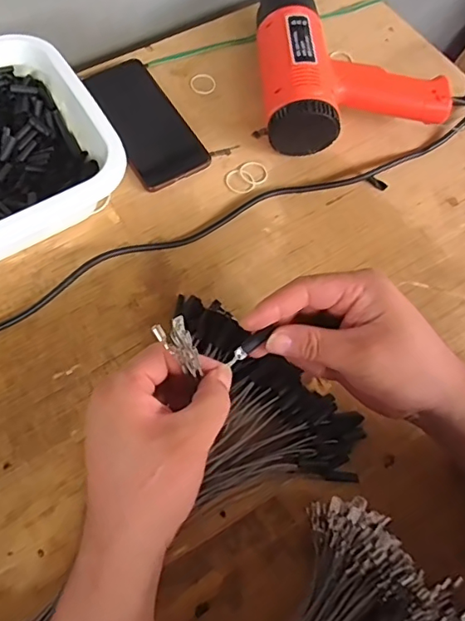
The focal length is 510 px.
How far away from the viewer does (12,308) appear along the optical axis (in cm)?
44.0

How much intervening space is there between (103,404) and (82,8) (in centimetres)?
49.4

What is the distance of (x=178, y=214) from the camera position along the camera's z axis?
494 millimetres

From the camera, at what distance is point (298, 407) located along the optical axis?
0.425 metres

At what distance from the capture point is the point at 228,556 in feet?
1.311

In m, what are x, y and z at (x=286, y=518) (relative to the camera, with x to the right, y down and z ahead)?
(0.039, 0.153, 0.412)

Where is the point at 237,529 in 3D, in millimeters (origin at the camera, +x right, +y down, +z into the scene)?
(2, 160, 407)

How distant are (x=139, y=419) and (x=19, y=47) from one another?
0.394 m

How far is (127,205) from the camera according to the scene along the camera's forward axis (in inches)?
19.29

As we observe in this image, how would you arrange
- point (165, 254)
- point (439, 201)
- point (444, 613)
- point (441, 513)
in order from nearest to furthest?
1. point (444, 613)
2. point (441, 513)
3. point (165, 254)
4. point (439, 201)

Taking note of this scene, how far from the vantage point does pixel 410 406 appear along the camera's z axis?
1.157 ft

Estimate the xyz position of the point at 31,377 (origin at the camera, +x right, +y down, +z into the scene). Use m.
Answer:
(-0.168, 0.054, 0.421)

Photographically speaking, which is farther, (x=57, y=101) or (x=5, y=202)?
(x=57, y=101)

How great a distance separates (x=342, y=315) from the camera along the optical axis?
1.166 ft

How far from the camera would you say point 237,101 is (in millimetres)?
555

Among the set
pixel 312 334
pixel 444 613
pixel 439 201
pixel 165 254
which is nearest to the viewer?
pixel 312 334

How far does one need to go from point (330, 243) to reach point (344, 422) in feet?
0.556

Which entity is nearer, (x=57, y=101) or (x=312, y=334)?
(x=312, y=334)

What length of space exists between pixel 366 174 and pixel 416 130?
0.281 ft

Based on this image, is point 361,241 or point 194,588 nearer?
point 194,588

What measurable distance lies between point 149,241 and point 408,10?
84.3cm

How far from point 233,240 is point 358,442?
0.675 feet

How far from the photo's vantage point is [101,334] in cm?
44.2
